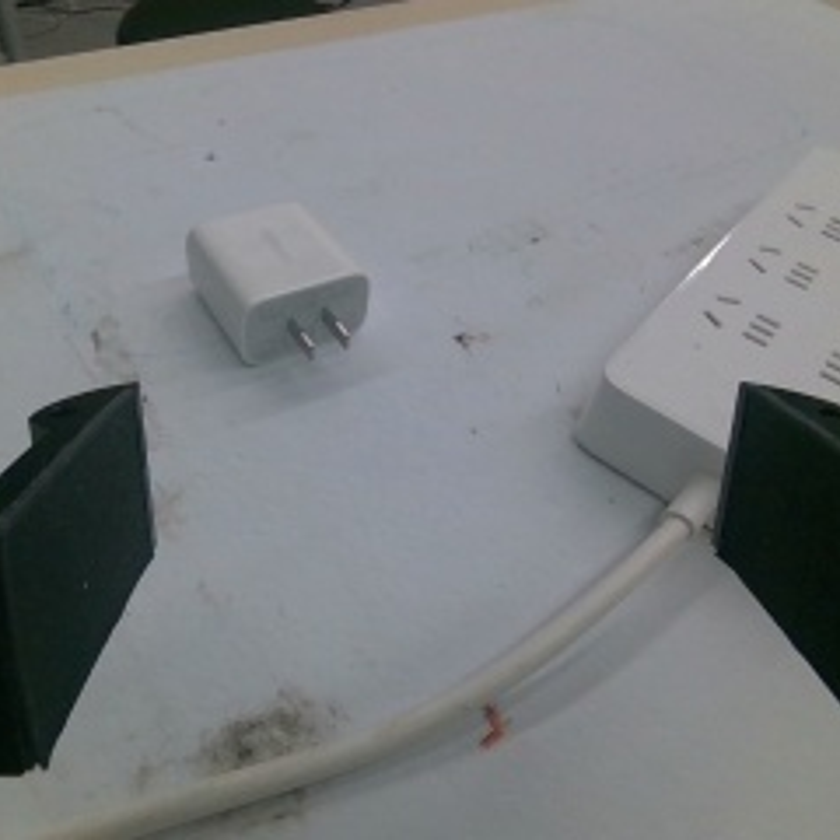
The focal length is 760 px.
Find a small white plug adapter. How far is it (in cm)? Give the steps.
Pixel: (278, 278)
Edge pixels: (203, 299), (353, 266)
Apparent size = sqrt((353 - 203)**2 + (299 - 266)**2) = 154 px
Actual size ~ 5.3 cm
Distance from the camera = focal length * actual size / apparent size = 760 * 5.3 / 154 = 26.2 cm
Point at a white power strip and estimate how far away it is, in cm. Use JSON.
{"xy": [824, 306], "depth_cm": 25.9}
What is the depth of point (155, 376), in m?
0.250
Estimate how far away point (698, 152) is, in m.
0.389
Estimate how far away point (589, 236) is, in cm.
32.8
